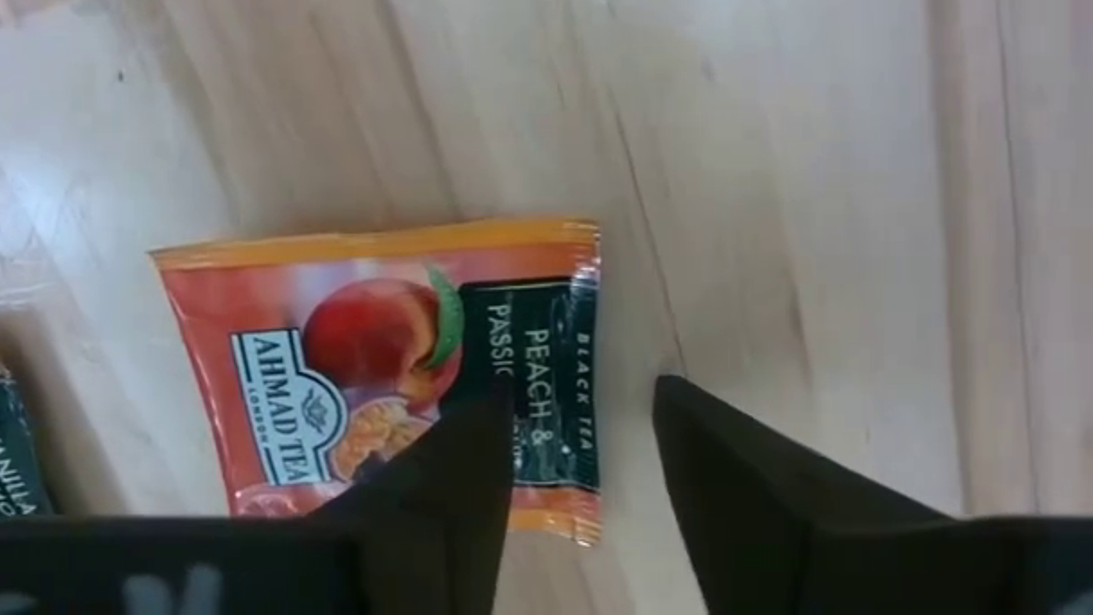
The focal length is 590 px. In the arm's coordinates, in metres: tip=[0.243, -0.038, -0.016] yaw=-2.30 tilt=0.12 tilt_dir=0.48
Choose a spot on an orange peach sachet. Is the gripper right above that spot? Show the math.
Orange peach sachet: pixel (387, 382)
Where the gripper would land: (588, 395)
Offset right in the picture ≈ -0.034 m
Offset up in the picture ≈ 0.005 m
Picture right, in the arm's axes = (cos(yaw), sin(yaw)) = (cos(-2.30), sin(-2.30)) = (-0.666, -0.746)
Picture up, in the arm's axes = (-sin(yaw), cos(yaw)) = (0.746, -0.666)
Move = offset right · picture right + offset up · picture up = -0.034 · (-0.666, -0.746) + 0.005 · (0.746, -0.666) = (0.026, 0.022) m
Target = tip + move = (0.243, -0.038) + (0.026, 0.022) = (0.269, -0.016) m
Distance to move = √(0.026² + 0.022²) = 0.034 m
Lined up (within 0.02 m)? 0.034 ≥ 0.02, so no
